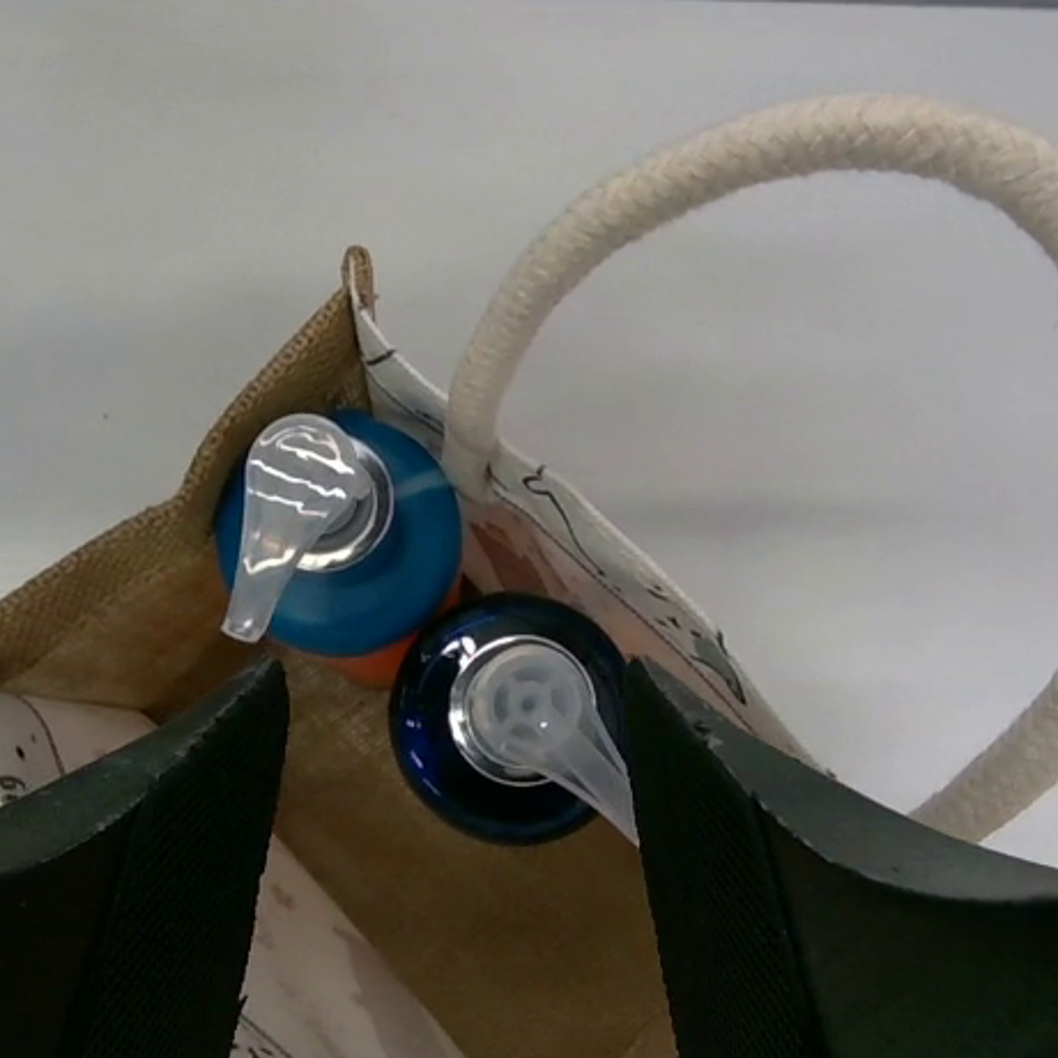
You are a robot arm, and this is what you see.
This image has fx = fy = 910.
What's the grasp width for the blue-capped orange bottle located at (339, 516) (centimetres)? Answer in JSON.

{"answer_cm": 5.5}

Which of these is closer to the viewer: the blue-capped orange bottle located at (339, 516) or the bag? Answer in JSON.

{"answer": "blue-capped orange bottle"}

